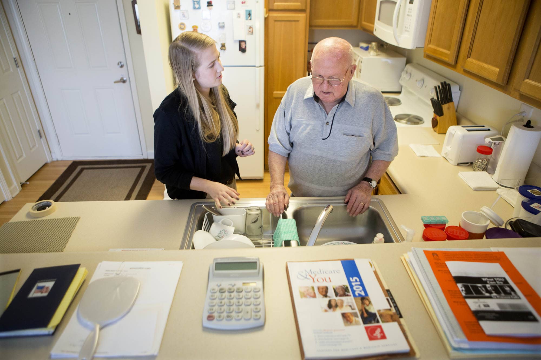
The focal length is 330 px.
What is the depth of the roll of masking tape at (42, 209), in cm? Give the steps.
Endpoints: (29, 211), (55, 205)
True span ≈ 10.8 cm
Span in the image = sqrt((55 - 29)^2 + (211 - 205)^2) = 27 px
Depth = focal length * true span / span in the image = 330 * 10.8 / 27 = 132.0 cm
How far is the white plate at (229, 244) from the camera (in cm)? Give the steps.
Endpoints: (204, 247), (254, 246)
True span ≈ 15.7 cm
Span in the image = sqrt((254 - 204)^2 + (247 - 246)^2) = 50 px
Depth = focal length * true span / span in the image = 330 * 15.7 / 50 = 103.6 cm
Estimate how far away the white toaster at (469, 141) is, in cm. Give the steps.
Endpoints: (445, 134), (498, 134)
True span ≈ 28.0 cm
Span in the image = 498 - 445 = 53 px
Depth = focal length * true span / span in the image = 330 * 28.0 / 53 = 174.3 cm
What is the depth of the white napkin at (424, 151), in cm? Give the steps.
Endpoints: (409, 145), (440, 156)
True span ≈ 19.4 cm
Span in the image = sqrt((440 - 409)^2 + (156 - 145)^2) = 33 px
Depth = focal length * true span / span in the image = 330 * 19.4 / 33 = 194.0 cm
